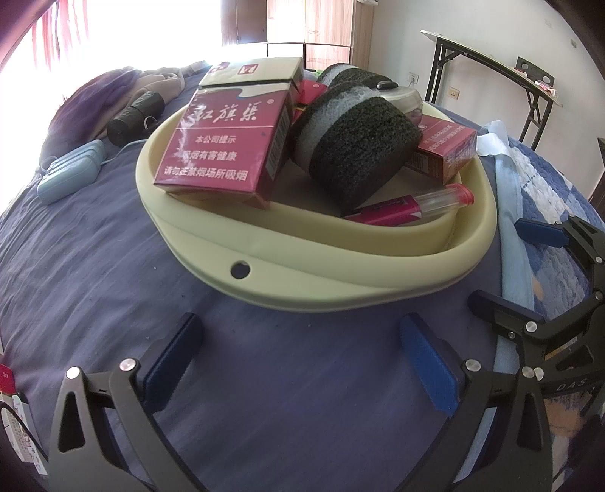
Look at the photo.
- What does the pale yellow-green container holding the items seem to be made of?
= Smooth plastic
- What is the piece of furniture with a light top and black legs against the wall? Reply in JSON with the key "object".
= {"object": "table"}
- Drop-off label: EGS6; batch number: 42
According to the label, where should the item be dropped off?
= The item should be dropped off at EGS6.
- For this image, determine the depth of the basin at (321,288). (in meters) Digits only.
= 0.083
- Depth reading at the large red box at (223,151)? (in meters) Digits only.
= 0.082
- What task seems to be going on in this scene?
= A robot seems to be putting small items into a container or taking them out of it.
